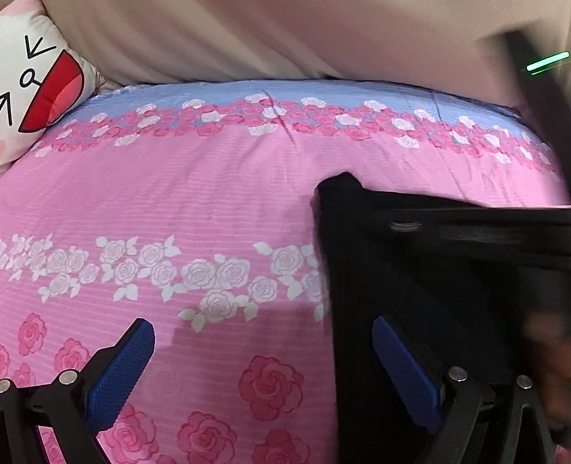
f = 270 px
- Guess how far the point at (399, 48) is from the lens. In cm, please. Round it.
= 35
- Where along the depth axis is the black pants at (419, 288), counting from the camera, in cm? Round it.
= 18
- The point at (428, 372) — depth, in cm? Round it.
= 7
